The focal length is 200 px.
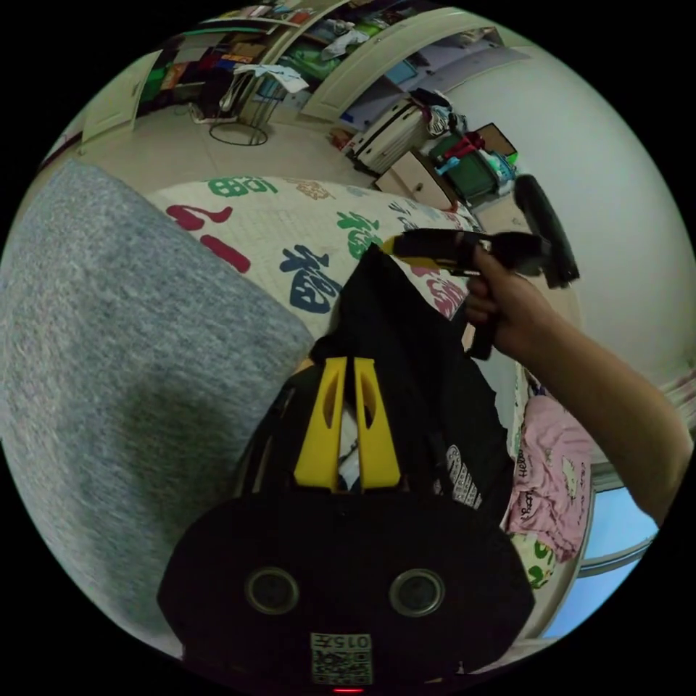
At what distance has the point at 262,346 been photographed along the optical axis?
0.083m

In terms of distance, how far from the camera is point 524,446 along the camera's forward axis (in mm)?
656

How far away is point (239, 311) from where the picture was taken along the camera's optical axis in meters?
0.076

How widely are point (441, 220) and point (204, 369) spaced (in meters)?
0.845

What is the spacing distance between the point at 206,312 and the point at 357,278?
7.62 inches

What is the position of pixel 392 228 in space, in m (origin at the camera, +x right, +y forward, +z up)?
(0.078, 0.342, 0.239)

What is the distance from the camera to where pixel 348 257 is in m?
0.244

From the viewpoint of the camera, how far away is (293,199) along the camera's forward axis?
21.5cm

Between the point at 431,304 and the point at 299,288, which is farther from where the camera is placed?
the point at 431,304

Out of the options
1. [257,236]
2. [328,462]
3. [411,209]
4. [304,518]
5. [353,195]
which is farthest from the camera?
[411,209]

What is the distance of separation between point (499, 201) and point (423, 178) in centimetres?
66.2

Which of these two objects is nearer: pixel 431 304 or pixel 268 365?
pixel 268 365

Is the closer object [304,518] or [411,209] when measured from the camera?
[304,518]

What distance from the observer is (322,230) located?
228 millimetres

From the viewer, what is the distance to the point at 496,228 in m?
1.127

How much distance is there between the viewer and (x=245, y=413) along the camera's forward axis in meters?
0.078

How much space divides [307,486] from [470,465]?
376mm

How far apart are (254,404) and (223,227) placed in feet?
0.561

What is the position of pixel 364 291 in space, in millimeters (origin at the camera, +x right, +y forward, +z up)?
(15, 232, 74)

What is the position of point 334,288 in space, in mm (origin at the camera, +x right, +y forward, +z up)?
(-19, 214, 71)

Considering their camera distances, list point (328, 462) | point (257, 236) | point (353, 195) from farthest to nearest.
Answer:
point (353, 195) > point (257, 236) > point (328, 462)

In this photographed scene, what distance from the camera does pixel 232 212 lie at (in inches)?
6.05

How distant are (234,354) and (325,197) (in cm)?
30.5
